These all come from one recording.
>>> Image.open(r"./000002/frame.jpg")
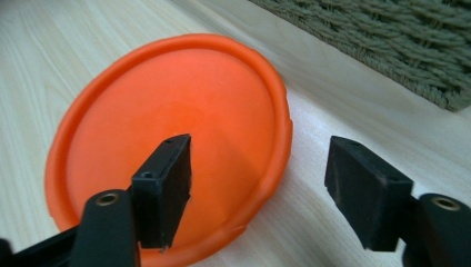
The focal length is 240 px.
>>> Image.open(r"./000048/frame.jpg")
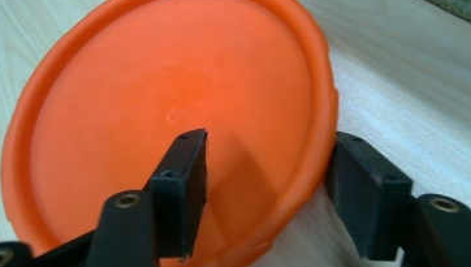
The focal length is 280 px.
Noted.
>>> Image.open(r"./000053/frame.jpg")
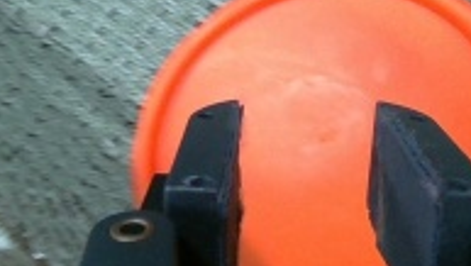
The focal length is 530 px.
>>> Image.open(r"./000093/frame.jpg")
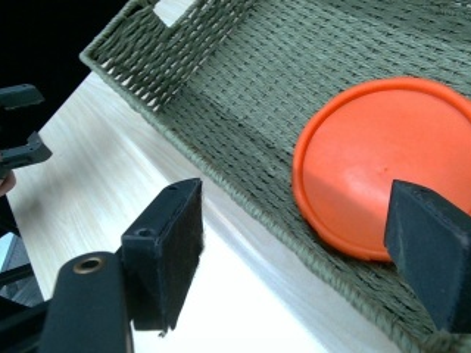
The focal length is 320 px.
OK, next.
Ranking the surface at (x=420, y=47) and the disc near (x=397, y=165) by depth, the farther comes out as the surface at (x=420, y=47).
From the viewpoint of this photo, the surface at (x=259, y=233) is 11.5 in away.
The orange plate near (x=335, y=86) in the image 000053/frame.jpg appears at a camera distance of 8.1 in.
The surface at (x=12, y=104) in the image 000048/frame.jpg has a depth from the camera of 6.9 in.
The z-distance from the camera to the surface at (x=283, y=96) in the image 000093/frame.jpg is 13.3 in.
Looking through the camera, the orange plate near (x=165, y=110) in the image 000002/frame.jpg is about 6.5 in away.
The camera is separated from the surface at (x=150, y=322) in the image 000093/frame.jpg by 2.9 in.
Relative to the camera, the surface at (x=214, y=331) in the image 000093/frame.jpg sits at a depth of 10.9 in.
